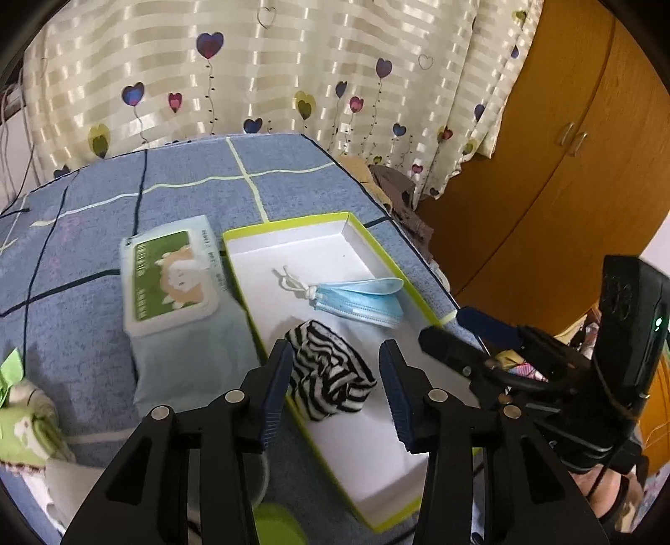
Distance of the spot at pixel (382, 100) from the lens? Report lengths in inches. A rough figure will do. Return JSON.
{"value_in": 25}

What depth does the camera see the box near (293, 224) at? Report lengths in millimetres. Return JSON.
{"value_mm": 270}

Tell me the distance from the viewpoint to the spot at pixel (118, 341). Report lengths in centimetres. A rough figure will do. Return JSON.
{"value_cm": 16}

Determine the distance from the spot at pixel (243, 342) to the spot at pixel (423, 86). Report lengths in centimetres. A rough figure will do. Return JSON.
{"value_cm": 82}

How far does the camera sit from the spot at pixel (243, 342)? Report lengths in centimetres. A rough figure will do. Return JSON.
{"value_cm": 15}

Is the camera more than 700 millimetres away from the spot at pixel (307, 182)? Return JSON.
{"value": false}

